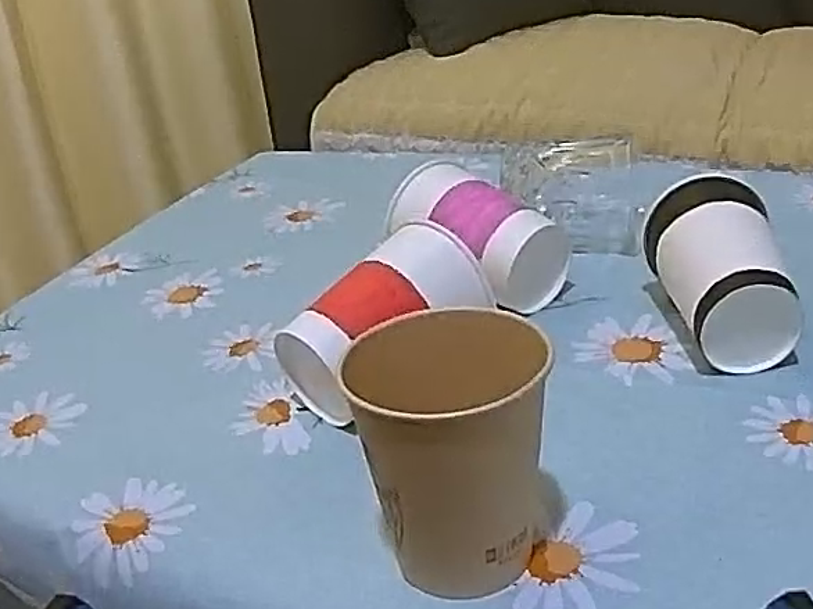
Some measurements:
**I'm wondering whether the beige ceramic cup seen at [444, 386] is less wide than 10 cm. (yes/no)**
yes

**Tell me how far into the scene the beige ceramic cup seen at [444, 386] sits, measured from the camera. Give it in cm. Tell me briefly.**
The camera is separated from the beige ceramic cup seen at [444, 386] by 30.7 cm.

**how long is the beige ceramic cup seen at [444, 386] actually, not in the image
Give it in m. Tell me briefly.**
At its longest, the beige ceramic cup seen at [444, 386] measures roughly 0.102 m.

